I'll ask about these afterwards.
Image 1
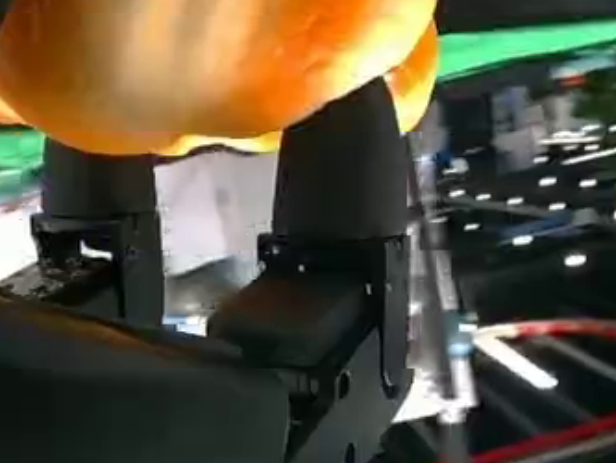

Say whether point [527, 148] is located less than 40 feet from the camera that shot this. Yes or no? Yes.
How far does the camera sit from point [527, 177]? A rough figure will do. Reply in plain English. About 17 feet from the camera.
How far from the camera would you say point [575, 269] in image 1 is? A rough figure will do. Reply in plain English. I'd estimate 17 feet.
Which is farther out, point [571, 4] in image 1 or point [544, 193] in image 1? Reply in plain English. Looks like point [544, 193] in image 1.
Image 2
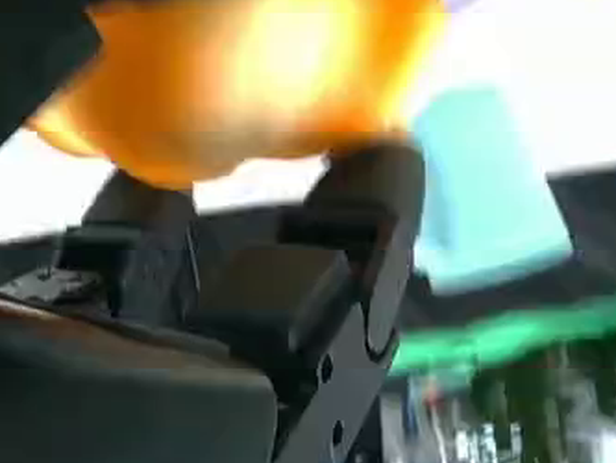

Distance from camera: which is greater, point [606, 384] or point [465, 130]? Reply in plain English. That's point [606, 384].
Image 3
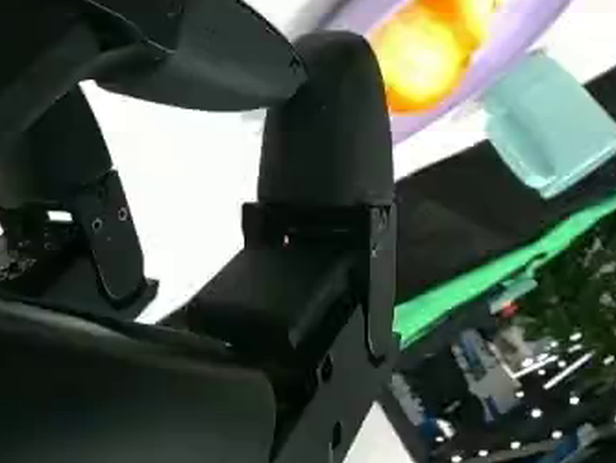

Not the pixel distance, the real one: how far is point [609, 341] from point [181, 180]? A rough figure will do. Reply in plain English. Close to 15 feet.
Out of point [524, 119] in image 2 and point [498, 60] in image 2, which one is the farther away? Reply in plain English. Point [524, 119] in image 2 is further away.
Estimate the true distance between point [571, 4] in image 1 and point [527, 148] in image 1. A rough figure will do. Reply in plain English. Roughly 14 feet in a straight line.
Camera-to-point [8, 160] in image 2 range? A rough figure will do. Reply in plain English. 1 foot from the camera.
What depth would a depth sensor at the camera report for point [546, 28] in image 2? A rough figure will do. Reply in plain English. Around 1 foot.
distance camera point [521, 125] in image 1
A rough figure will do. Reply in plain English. 16 feet, roughly.
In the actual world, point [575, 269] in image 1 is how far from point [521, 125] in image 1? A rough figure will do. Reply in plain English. Roughly 4 feet in a straight line.
